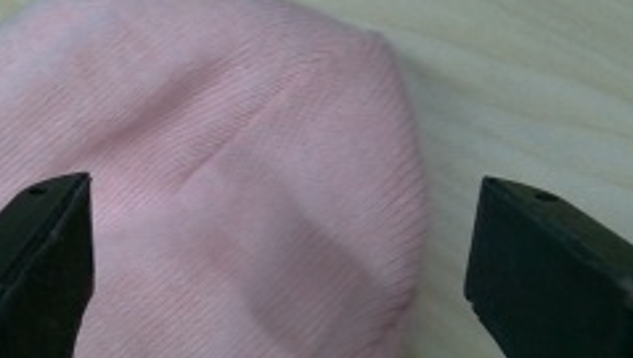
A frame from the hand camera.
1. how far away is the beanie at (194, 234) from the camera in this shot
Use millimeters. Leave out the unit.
148
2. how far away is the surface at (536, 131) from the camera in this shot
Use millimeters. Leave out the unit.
172
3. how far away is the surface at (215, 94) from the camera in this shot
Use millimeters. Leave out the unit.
149
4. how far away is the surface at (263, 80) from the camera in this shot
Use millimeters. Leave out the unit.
147
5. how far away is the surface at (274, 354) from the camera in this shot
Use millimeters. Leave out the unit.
137
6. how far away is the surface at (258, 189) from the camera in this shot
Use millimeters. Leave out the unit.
147
